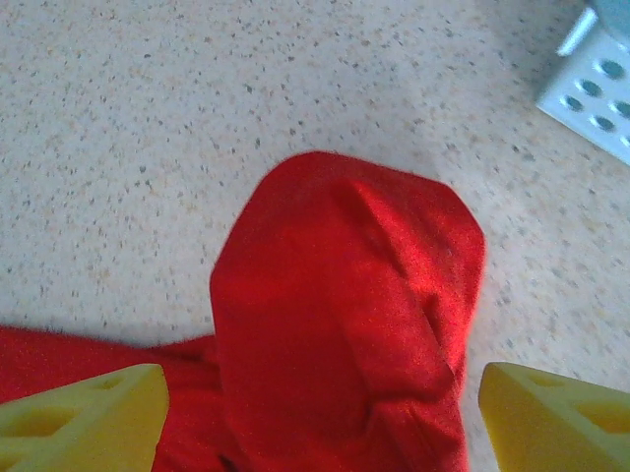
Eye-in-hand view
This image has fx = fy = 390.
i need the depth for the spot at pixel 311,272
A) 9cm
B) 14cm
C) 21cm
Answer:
B)
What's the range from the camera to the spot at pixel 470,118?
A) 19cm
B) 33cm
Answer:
A)
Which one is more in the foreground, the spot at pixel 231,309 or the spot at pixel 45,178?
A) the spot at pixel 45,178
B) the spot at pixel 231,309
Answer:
B)
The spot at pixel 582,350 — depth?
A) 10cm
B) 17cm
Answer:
B)
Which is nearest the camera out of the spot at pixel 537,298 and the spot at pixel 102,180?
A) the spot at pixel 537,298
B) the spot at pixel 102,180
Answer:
A)
